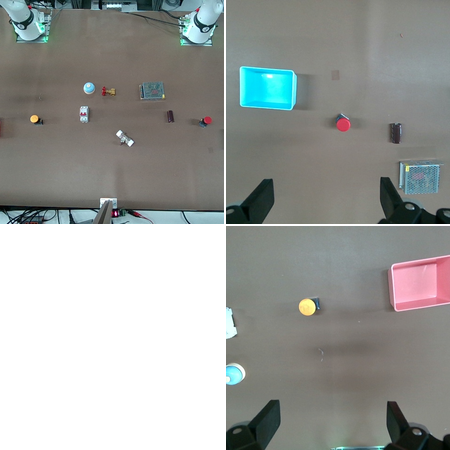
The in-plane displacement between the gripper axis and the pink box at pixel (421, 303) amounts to 21 cm to the right and 12 cm up.
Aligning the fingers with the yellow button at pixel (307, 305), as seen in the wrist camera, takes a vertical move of 11 cm up.
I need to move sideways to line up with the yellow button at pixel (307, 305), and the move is 8 cm to the left.
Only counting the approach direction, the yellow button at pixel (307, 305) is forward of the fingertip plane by 28 cm.
